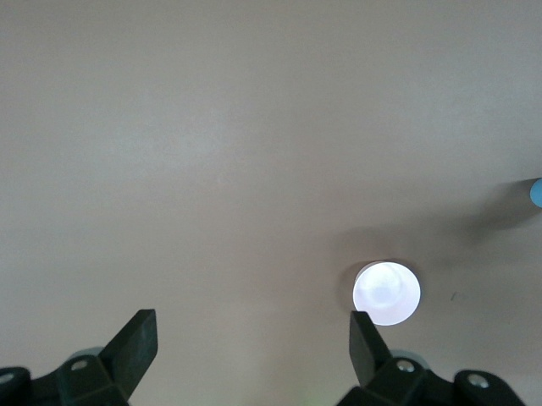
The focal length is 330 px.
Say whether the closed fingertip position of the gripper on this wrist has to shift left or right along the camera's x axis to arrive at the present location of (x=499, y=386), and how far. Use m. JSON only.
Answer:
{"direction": "right", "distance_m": 0.077}

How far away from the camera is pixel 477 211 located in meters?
0.593

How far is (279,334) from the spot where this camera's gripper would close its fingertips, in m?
0.521

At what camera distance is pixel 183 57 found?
0.577 m

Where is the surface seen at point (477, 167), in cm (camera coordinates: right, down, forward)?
(36.3, -7.1, 58.1)

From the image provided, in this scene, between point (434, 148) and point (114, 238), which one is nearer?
point (434, 148)

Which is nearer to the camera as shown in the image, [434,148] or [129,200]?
[434,148]

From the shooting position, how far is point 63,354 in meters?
0.679

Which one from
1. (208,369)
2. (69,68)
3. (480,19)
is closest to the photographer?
(480,19)

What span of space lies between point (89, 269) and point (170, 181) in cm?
24.7

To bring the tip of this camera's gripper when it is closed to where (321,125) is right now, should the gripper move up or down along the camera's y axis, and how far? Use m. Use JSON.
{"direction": "up", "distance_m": 0.207}

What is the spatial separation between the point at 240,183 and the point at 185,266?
0.194m

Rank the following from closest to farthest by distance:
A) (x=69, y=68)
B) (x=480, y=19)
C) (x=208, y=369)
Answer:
(x=480, y=19)
(x=69, y=68)
(x=208, y=369)

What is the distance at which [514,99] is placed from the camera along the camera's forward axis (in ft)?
1.839

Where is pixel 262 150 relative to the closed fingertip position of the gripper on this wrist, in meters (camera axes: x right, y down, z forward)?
(-0.011, -0.163, 0.431)

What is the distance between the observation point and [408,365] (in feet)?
0.345

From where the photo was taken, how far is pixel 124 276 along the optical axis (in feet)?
2.118

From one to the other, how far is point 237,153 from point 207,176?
71 millimetres

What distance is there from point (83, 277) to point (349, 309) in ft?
1.737

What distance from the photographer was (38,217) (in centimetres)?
63.5

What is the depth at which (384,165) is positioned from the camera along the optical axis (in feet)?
1.932

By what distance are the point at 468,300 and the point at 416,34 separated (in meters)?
0.494

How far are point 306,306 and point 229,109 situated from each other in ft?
1.305

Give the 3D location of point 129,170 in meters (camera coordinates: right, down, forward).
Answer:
(-0.269, -0.068, 0.613)

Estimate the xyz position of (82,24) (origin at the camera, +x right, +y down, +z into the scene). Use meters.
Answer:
(-0.338, -0.324, 0.576)

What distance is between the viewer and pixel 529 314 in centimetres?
61.7
